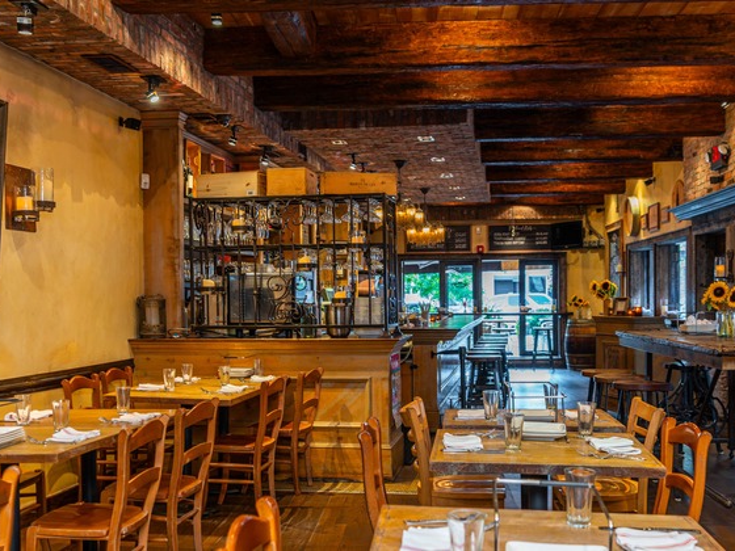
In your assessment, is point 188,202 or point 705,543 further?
point 188,202

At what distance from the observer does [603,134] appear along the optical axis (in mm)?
8285

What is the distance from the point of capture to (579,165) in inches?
476

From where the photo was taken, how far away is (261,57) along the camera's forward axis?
5.83 metres

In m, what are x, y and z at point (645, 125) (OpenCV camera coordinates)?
(3.07, -1.66, 8.26)

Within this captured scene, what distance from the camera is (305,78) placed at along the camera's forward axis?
267 inches

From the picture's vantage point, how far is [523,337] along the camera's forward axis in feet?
50.9

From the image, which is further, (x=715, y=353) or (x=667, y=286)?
(x=667, y=286)

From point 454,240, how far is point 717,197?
787 cm

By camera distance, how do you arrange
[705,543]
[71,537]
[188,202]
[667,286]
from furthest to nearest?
[667,286], [188,202], [71,537], [705,543]

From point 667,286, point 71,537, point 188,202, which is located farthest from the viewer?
point 667,286

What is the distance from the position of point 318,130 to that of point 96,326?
123 inches

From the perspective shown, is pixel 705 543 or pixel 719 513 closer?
pixel 705 543

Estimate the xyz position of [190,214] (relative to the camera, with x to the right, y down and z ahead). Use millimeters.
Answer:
(-1551, -538, 6750)

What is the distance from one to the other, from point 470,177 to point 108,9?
7.14 m

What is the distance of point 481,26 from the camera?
5706 millimetres

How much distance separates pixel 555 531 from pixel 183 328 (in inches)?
189

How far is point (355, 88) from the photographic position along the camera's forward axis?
6.69m

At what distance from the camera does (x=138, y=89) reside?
570 centimetres

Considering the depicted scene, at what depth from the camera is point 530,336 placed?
15.5 m

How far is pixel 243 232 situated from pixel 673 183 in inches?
269

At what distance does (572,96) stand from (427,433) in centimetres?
415

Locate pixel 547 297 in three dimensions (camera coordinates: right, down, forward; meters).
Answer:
(3.75, 0.45, 15.59)
